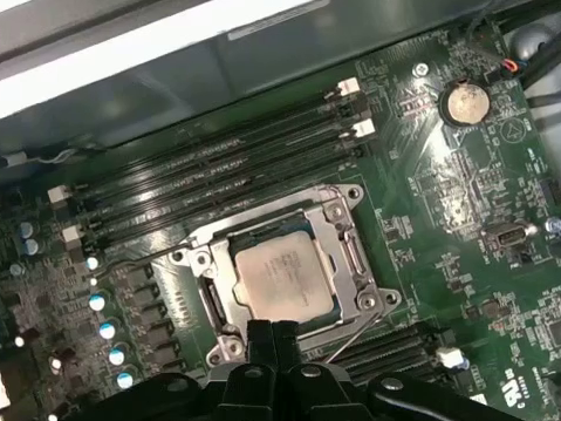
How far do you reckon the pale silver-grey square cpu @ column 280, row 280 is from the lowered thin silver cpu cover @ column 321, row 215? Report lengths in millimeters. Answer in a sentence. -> The segment joining the pale silver-grey square cpu @ column 280, row 280 and the lowered thin silver cpu cover @ column 321, row 215 has a length of 38 millimeters.
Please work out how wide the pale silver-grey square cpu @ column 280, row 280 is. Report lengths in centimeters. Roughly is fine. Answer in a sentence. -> The real width of the pale silver-grey square cpu @ column 280, row 280 is roughly 4 centimeters.
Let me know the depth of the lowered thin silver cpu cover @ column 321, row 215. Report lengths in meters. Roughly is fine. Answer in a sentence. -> The estimated depth of the lowered thin silver cpu cover @ column 321, row 215 from the camera is 0.23 meters.
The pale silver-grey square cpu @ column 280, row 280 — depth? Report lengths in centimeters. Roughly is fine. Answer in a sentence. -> Looking through the camera, the pale silver-grey square cpu @ column 280, row 280 is about 23 centimeters away.
